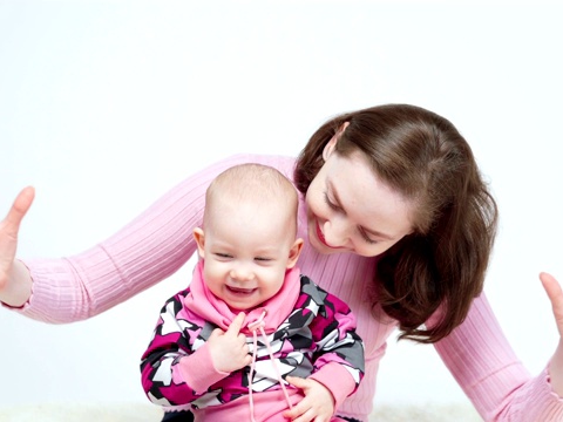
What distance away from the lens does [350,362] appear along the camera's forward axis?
2.20 meters

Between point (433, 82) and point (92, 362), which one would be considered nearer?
point (92, 362)

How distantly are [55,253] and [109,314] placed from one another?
0.32 meters

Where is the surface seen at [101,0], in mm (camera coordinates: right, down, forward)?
(-822, -961, 4999)

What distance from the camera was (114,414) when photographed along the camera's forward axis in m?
3.20

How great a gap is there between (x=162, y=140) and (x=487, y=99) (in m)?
1.46

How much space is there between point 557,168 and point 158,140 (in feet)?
5.57

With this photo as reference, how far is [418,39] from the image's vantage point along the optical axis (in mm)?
5077

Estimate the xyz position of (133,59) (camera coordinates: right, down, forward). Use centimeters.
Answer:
(-66, -67, 484)

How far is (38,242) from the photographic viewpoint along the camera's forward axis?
157 inches

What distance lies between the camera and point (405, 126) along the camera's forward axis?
2.29 metres

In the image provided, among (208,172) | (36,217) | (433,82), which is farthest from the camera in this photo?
(433,82)

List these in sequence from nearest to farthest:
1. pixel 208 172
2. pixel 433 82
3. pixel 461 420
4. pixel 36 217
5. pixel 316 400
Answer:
1. pixel 316 400
2. pixel 208 172
3. pixel 461 420
4. pixel 36 217
5. pixel 433 82

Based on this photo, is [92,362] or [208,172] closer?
[208,172]

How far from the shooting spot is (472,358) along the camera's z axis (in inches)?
108

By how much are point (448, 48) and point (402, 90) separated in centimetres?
44

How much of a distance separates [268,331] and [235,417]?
18 centimetres

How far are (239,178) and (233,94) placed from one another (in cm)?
266

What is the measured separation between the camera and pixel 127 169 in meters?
4.43

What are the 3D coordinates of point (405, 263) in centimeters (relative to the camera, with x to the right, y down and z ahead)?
(28, 12, 250)

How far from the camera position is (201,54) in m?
4.88

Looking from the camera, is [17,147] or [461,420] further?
[17,147]

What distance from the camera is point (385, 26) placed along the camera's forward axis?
5.08m
